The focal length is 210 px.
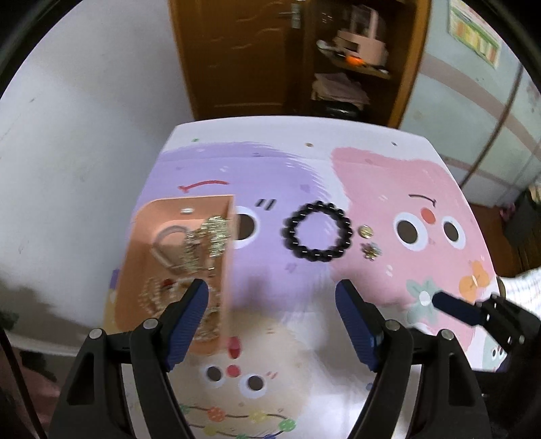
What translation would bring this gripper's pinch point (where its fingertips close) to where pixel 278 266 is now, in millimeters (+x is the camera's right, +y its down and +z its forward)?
(11, 8, 113)

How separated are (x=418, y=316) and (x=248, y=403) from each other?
0.227 meters

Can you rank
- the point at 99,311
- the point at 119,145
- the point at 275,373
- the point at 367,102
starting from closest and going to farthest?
the point at 275,373 < the point at 99,311 < the point at 119,145 < the point at 367,102

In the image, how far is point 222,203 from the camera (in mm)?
248

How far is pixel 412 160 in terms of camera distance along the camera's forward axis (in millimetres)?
355

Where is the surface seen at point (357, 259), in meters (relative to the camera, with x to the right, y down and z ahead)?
(0.111, 0.038, 0.245)

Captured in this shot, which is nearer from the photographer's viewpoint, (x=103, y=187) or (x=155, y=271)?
(x=155, y=271)

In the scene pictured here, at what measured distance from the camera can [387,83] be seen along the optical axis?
2.232 ft

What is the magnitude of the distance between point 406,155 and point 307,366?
0.439 m

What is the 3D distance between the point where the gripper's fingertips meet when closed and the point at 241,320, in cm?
10.6

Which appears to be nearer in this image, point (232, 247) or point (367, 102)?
point (232, 247)

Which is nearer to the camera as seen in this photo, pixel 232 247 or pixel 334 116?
pixel 232 247

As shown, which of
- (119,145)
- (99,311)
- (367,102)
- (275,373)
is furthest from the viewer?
(367,102)

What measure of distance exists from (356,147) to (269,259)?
0.286 m

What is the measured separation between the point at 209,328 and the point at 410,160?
0.473m

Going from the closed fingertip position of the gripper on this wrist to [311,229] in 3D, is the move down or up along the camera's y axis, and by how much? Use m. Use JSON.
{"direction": "up", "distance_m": 0.035}

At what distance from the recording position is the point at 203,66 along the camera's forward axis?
3.519 ft

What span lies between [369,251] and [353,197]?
0.091 meters

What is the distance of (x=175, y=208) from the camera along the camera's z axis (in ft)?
0.826

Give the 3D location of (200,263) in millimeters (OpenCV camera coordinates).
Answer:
(-72, 36, 206)

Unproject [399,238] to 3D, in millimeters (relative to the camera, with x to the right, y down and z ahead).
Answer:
(188, 13, 259)

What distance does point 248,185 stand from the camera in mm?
310

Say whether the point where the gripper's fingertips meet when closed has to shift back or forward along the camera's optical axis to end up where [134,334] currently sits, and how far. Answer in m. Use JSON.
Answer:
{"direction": "back", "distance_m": 0.067}

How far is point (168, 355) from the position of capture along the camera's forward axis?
0.202 feet

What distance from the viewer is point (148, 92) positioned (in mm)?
803

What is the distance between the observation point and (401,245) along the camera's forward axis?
252mm

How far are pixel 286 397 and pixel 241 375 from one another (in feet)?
0.177
